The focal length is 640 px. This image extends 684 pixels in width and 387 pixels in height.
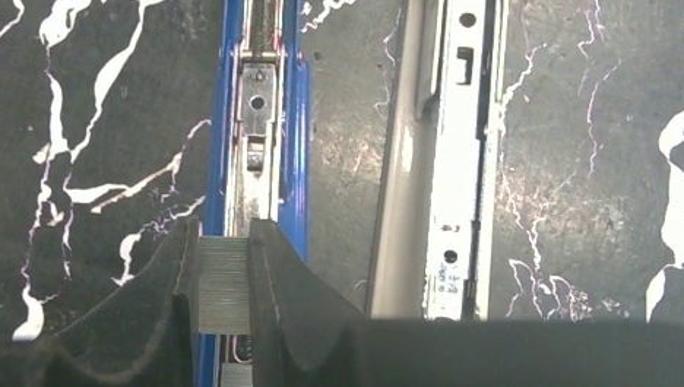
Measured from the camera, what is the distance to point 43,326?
20.5 centimetres

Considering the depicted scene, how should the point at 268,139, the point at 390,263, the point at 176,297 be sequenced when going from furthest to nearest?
the point at 390,263 → the point at 268,139 → the point at 176,297

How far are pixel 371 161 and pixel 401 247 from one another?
0.03 m

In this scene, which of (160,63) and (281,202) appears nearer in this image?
(281,202)

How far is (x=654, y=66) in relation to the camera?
22.6 cm

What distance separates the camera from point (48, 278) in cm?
20.6

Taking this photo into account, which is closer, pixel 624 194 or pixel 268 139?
pixel 268 139

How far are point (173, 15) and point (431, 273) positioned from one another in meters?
0.12

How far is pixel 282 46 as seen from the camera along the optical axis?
191mm

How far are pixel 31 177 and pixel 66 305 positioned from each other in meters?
0.05

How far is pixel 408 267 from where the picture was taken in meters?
0.20

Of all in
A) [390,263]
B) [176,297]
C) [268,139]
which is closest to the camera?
[176,297]

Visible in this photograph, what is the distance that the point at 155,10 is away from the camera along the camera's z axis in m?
0.21

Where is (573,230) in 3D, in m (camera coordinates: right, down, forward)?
(0.073, 0.011, 0.220)

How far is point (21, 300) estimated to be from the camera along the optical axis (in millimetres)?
205

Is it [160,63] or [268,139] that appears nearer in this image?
[268,139]

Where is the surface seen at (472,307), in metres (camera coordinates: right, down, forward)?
(0.036, 0.032, 0.191)

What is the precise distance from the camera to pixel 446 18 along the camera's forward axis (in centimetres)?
19.5

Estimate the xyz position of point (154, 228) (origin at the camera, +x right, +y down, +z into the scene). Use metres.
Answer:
(-0.064, 0.012, 0.210)

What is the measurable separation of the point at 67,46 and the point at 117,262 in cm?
7.9

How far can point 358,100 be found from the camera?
0.715 ft

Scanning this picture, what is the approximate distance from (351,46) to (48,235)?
12.4 centimetres

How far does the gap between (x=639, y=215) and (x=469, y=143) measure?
6.8 centimetres
